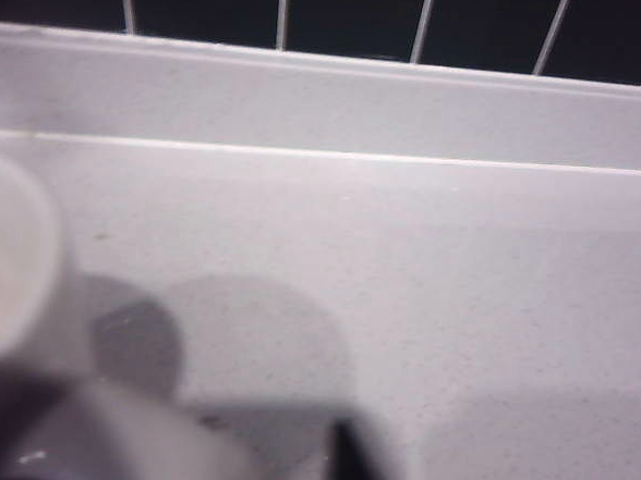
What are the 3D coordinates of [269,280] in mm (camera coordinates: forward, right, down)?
(214, -22, 17)

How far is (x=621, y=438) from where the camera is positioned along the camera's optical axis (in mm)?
175

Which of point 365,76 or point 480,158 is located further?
point 480,158

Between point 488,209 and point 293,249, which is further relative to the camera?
point 488,209

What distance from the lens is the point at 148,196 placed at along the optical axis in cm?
24.9

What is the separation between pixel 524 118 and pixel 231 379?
239 millimetres

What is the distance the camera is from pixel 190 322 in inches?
7.50

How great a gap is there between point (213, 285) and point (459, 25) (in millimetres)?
197

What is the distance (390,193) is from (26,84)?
19.9 centimetres

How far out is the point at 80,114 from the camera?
0.885 ft

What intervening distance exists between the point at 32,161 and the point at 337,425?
20.6 cm

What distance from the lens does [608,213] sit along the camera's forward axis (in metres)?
0.297

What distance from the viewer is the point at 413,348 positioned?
19.5 centimetres

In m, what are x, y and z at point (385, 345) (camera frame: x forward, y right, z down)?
(0.194, 0.025, 0.042)

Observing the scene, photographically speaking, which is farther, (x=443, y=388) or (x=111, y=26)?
(x=111, y=26)

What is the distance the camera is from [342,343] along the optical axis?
7.57 inches

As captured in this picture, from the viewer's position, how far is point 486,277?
23.6cm

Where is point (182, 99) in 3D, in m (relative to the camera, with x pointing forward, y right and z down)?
(0.272, -0.075, -0.076)

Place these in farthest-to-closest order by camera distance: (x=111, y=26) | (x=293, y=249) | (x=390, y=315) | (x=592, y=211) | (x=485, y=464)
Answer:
(x=592, y=211) > (x=111, y=26) > (x=293, y=249) > (x=390, y=315) > (x=485, y=464)

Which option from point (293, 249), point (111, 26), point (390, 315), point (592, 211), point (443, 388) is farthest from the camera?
point (592, 211)

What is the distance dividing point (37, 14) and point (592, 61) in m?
0.308

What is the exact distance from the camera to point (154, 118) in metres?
0.276

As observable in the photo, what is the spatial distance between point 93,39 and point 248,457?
0.216 metres
